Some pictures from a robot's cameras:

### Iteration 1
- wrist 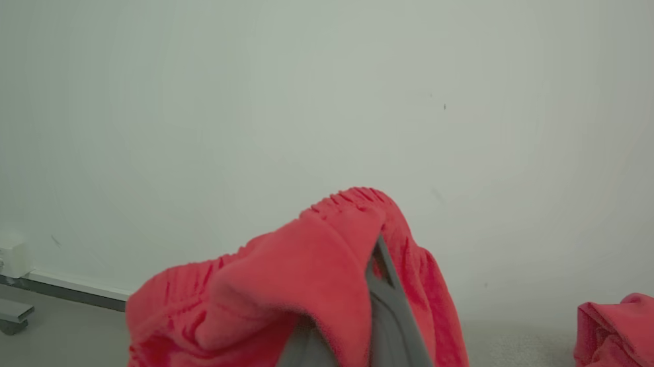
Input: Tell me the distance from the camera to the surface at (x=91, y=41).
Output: 66.9 centimetres.

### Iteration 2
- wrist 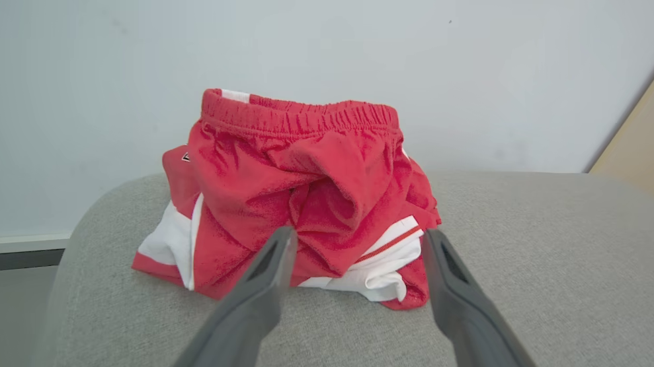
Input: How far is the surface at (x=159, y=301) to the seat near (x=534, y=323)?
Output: 26.9 centimetres.

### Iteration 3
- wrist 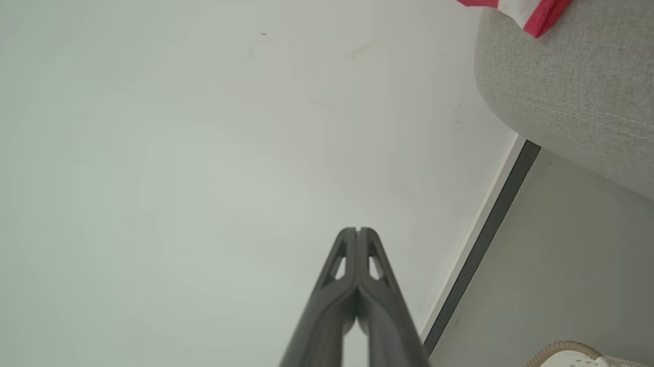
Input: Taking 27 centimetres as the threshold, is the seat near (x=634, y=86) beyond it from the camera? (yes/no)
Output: No.
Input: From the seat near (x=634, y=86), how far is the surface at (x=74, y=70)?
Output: 75.6 centimetres.
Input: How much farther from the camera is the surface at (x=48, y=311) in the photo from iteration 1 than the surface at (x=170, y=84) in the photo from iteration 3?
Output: 23.7 centimetres.
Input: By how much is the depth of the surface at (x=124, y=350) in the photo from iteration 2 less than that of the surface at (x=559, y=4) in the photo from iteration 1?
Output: 26.6 centimetres.
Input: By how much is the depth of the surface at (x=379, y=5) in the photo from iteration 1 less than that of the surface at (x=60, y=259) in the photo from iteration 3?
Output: 20.6 centimetres.
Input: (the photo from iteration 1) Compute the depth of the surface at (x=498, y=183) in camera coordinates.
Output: 55.2 centimetres.
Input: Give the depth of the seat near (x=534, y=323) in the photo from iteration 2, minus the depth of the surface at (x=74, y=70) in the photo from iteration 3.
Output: -38.4 centimetres.
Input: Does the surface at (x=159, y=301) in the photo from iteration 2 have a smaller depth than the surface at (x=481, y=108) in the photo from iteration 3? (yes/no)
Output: Yes.
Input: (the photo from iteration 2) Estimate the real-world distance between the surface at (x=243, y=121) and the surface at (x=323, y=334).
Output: 13.7 centimetres.
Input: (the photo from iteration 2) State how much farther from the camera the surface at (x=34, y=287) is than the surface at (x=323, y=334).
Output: 37.4 centimetres.
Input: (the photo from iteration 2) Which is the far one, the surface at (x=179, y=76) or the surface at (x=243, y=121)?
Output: The surface at (x=179, y=76).
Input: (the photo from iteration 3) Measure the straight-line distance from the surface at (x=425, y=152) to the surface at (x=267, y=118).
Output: 32.0 centimetres.
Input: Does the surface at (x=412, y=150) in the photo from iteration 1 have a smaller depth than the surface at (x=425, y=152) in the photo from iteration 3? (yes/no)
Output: Yes.
